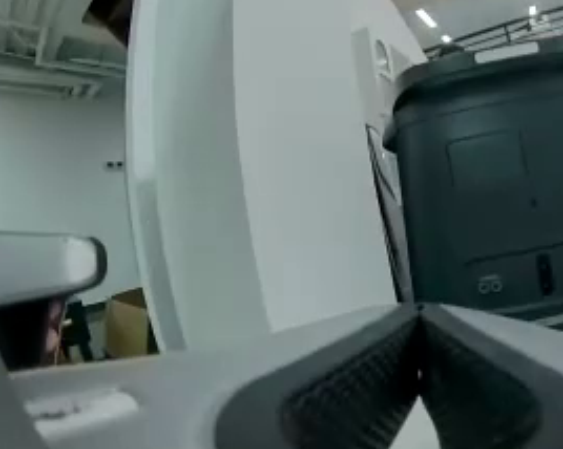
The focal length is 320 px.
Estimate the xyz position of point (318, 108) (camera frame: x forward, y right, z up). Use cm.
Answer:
(39.5, 4.1, 14.7)

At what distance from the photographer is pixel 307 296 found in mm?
366

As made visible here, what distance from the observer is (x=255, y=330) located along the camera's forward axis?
1.139 ft

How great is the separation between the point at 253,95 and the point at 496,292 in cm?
57.1

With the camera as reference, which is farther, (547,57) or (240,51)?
(547,57)

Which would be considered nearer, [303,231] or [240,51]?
[240,51]

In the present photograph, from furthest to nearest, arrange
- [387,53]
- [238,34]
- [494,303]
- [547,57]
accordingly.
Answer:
[387,53]
[494,303]
[547,57]
[238,34]

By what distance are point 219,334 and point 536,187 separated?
580mm

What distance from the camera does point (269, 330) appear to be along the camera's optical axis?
0.331 metres

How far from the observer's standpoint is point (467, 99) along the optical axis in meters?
0.513

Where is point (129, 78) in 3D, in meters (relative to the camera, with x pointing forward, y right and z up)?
(1.140, -0.588, 0.485)

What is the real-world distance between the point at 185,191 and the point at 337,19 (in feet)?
1.094

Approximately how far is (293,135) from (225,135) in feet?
0.258

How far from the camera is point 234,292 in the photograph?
359mm

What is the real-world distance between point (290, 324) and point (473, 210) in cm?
42.6

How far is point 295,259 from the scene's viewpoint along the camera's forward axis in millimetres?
357

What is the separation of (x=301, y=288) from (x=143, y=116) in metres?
1.035

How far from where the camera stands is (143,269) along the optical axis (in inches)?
46.23

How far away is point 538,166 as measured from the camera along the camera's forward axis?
1.510 feet

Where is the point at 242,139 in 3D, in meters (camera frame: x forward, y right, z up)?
(0.320, -0.040, 0.081)

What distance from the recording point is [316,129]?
1.287ft

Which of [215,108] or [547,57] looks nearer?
[215,108]

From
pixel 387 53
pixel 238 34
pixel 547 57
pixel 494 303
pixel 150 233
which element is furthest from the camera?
pixel 387 53
